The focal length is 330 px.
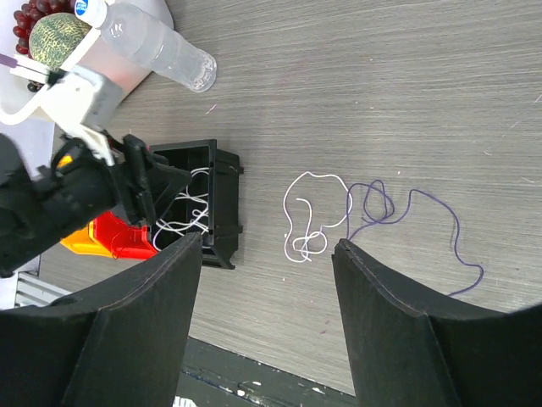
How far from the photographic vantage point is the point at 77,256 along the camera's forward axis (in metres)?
0.675

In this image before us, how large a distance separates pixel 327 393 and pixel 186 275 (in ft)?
1.306

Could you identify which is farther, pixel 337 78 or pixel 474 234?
pixel 337 78

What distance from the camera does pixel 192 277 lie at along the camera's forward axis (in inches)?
5.27

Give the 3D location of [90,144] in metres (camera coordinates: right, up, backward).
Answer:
(-0.161, 0.052, -0.291)

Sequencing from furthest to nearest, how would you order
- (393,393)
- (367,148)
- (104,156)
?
(367,148) → (104,156) → (393,393)

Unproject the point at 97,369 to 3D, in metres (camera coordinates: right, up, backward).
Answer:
(-0.034, -0.032, -0.064)

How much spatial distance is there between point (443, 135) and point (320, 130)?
152mm

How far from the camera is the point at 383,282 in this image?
0.303 feet

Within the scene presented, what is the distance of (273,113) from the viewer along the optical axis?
1.597ft

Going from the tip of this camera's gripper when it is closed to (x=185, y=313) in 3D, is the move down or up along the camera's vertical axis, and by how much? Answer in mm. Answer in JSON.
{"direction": "down", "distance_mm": 23}

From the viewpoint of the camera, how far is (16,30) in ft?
1.998

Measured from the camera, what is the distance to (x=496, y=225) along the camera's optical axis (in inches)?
14.22

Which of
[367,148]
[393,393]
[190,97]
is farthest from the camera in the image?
[190,97]

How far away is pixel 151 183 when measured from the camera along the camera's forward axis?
13.50 inches

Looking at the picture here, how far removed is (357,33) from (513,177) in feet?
0.851

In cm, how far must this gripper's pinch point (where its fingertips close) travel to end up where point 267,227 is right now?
33.6

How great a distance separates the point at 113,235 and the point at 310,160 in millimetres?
351

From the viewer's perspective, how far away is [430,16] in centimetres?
39.7

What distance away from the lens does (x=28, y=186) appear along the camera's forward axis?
23.2 cm

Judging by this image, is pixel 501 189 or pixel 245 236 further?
pixel 245 236

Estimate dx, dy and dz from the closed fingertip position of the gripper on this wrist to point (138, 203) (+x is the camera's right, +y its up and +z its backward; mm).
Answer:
(-131, 18, -182)

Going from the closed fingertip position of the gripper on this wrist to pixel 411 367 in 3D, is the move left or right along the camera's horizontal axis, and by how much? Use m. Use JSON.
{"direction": "right", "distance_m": 0.031}

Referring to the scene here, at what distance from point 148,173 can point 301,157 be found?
0.705 ft

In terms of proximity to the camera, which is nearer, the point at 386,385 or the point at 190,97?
the point at 386,385

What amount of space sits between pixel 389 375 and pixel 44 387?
0.071m

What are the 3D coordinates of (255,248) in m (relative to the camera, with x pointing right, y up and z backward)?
(-0.025, -0.068, -0.492)
